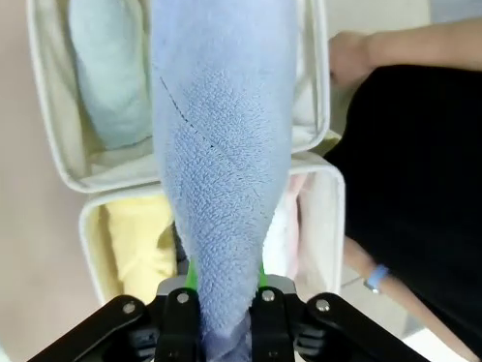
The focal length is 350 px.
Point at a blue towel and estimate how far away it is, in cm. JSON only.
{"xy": [224, 25], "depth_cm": 13.9}
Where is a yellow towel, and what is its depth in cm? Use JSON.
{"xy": [139, 221], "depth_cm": 37.9}
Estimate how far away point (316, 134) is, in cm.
37.5
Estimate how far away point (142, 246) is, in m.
0.389
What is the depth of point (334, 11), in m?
1.313
